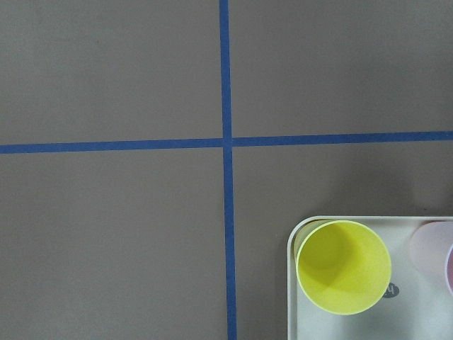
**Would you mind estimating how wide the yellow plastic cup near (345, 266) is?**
The yellow plastic cup near (345, 266): about 9.3 cm.

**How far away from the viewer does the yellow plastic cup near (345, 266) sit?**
Roughly 33.4 cm.

